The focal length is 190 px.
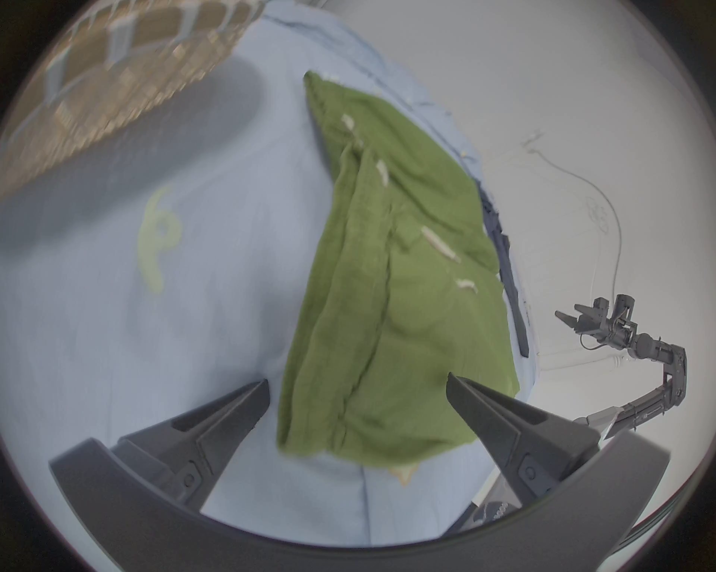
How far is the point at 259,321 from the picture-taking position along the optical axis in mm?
87

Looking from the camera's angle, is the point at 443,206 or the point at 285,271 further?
the point at 443,206

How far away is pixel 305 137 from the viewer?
0.14m

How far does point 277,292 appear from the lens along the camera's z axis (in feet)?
0.32

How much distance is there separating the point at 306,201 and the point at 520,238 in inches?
48.59

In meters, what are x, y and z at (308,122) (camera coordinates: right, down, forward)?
(-0.047, -0.155, 0.146)

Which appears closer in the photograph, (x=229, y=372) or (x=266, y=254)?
(x=229, y=372)

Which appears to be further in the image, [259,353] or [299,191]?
[299,191]

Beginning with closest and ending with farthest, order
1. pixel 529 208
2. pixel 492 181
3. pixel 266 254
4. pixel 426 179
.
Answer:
1. pixel 266 254
2. pixel 426 179
3. pixel 529 208
4. pixel 492 181

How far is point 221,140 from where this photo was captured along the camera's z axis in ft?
0.30

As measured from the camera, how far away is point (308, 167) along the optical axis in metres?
0.13

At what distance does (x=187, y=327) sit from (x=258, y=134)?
0.14m

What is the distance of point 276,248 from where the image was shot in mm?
102

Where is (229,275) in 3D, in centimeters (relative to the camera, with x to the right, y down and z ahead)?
(-6.2, -0.5, 8.3)

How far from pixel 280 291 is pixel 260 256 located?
0.02 metres

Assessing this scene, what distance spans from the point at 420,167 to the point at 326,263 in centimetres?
16.8

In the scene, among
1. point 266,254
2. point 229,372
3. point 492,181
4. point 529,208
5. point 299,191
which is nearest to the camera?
point 229,372

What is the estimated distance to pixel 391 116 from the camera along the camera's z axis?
0.519 ft

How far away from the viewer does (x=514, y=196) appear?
91.3 cm

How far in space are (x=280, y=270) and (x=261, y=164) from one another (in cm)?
7.6

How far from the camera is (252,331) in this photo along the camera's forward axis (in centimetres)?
8.4

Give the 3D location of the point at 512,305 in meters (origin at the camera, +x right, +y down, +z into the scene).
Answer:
(0.469, 0.060, 0.489)

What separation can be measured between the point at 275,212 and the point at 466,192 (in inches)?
10.29
